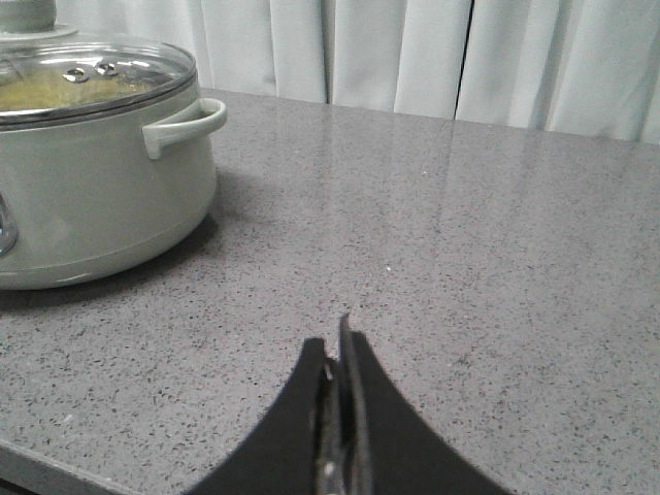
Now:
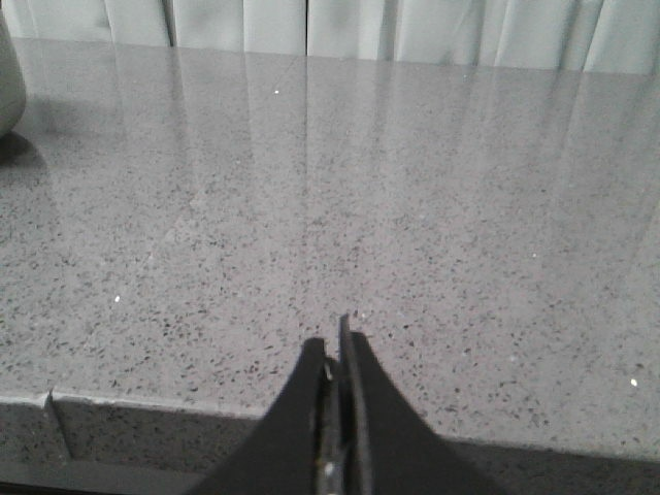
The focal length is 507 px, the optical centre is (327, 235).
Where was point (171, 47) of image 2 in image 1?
[327, 105]
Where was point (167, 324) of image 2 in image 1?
hidden
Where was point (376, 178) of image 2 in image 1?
[523, 303]
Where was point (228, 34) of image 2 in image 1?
[380, 95]
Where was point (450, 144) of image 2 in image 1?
[603, 261]
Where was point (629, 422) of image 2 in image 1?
out of view
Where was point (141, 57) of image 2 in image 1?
[301, 117]
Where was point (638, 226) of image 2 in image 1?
out of view
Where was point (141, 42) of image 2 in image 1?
[301, 98]
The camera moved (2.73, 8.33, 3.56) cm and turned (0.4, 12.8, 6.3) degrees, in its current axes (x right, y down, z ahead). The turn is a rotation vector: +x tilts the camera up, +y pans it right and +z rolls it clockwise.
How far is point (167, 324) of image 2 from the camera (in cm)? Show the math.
In image 1: hidden, so can't triangulate
Estimated depth ~ 22.7 cm
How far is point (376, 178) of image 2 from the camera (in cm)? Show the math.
In image 1: (523, 303)
Lens distortion: small
Without the rotation = (523, 303) rotated by (-0.4, -12.8, -6.3) degrees = (408, 288)
Shift in y = 288 - 178 = 110 px
Pixels from centre = 288 - 235 = 53 px
Depth = (focal length * move down - pixels from centre * move ahead) / shift = (507 * 8.33 - 53 * 3.56) / 110 = (4223.31 - 188.68) / 110 = 4034.63 / 110 = 36.7 cm
